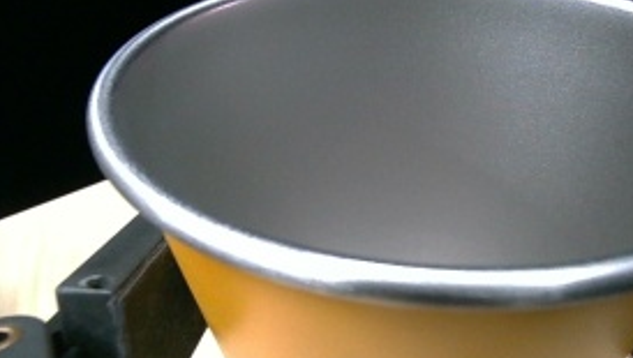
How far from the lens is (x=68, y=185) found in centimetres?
98.9

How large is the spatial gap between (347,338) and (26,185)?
1049 millimetres

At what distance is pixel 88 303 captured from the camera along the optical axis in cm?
6.5

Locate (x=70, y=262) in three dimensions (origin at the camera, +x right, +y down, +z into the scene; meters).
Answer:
(-0.203, 0.069, 0.433)

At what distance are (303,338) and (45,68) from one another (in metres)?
0.96

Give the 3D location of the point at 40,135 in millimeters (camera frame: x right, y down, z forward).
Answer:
(-484, -77, 920)

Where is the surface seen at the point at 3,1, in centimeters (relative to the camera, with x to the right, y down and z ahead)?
(-47.6, -27.2, 80.1)

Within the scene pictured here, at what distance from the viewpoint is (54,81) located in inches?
34.99

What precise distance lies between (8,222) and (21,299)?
118mm

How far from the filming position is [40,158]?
3.087ft

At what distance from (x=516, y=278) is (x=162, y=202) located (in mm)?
32

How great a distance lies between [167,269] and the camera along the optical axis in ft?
0.25

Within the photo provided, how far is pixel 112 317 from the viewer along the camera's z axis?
6.6 cm

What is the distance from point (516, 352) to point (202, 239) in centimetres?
3.0

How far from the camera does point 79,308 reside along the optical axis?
0.07 m

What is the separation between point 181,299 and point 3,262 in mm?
445

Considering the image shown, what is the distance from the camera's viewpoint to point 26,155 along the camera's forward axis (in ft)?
3.04

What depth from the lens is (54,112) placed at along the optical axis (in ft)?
2.99
